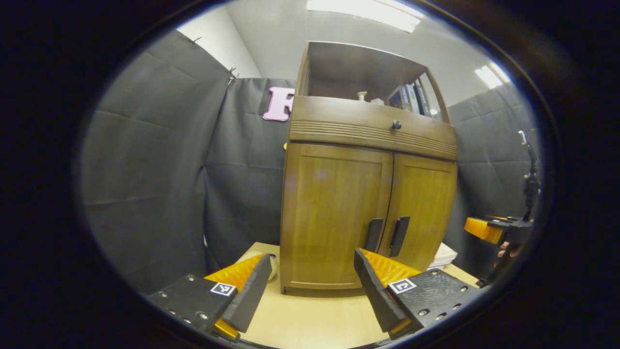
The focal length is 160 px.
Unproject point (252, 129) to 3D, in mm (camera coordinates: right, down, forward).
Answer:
(-419, -390, 1036)

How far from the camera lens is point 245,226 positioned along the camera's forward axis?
0.986 metres

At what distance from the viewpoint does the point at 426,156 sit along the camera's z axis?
447 millimetres

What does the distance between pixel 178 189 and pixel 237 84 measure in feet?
3.562

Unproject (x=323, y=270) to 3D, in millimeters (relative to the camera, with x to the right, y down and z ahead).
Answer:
(50, 369, 442)

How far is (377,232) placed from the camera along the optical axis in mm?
418

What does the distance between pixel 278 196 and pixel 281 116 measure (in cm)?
67.6

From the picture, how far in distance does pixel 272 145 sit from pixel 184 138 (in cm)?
61.1

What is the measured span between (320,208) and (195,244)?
885 mm

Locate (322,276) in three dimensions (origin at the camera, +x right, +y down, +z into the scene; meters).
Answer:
(0.048, 0.405, 0.441)

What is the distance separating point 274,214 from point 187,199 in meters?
0.594

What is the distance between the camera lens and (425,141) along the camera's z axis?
438 mm

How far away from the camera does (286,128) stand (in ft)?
3.524

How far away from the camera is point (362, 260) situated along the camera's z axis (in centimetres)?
11.9

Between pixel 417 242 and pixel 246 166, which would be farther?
pixel 246 166

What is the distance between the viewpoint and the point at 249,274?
97 mm

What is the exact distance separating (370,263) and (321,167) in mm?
361

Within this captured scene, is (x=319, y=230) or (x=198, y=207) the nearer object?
(x=319, y=230)

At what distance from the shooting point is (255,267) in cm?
11.1

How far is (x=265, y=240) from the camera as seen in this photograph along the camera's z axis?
100.4 cm
